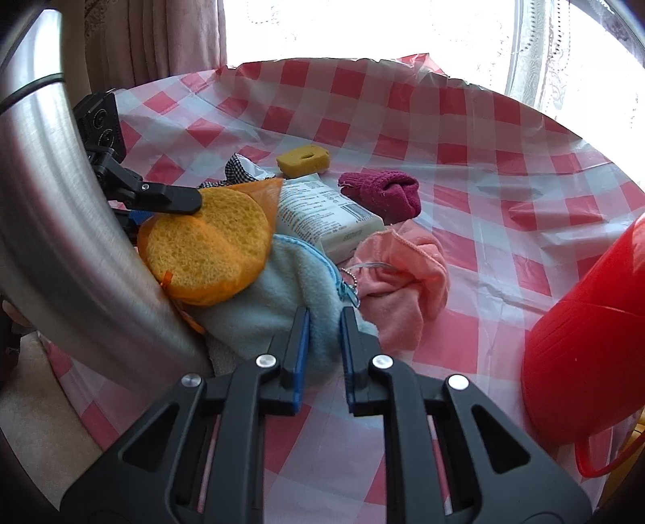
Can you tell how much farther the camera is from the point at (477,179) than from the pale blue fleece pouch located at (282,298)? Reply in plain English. Around 20.6 centimetres, I think.
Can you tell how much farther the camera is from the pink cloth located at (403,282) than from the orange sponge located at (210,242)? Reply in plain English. Around 3.6 centimetres, I think.
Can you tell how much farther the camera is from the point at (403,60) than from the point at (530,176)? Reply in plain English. Around 5.1 centimetres, I think.
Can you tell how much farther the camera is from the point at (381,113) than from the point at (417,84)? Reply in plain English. Around 5.2 centimetres, I think.
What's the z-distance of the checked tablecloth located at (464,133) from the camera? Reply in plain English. That's 34.3 centimetres.
